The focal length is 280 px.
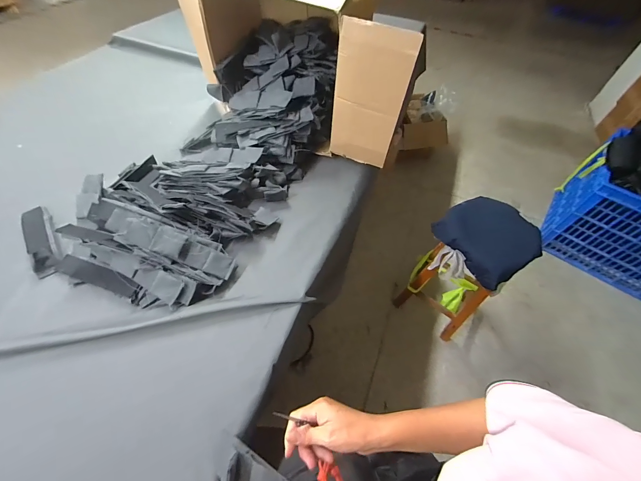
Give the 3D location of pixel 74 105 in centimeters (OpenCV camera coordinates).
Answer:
(-88.2, -48.5, 98.9)

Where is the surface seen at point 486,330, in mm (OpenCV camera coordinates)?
(815, 443, 1360)

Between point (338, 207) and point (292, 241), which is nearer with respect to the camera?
point (292, 241)

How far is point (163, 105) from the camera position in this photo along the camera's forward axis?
1.106 metres

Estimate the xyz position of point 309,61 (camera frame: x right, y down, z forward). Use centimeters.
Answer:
(-2.9, -48.2, 74.3)

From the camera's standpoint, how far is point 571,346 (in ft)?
4.140

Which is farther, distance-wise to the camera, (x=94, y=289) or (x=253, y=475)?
(x=94, y=289)

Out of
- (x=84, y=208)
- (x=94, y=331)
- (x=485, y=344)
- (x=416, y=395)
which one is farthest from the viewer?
(x=485, y=344)

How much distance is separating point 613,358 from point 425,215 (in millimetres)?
1008

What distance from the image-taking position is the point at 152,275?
509mm

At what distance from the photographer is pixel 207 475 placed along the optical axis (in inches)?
15.05

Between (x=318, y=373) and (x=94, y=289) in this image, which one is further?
(x=318, y=373)

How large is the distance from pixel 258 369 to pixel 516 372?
134.6 cm

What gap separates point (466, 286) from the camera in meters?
1.236

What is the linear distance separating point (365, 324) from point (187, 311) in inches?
40.17

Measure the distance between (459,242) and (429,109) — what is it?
5.292ft

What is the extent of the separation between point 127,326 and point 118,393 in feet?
0.351

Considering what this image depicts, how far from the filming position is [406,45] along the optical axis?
1.688ft

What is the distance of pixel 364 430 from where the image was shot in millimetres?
328

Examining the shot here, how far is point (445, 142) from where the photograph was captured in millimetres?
2047

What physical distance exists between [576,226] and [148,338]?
185.6 cm

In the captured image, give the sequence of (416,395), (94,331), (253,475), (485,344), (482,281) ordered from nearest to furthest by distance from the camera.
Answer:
(253,475) < (94,331) < (482,281) < (416,395) < (485,344)

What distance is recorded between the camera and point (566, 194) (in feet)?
5.235
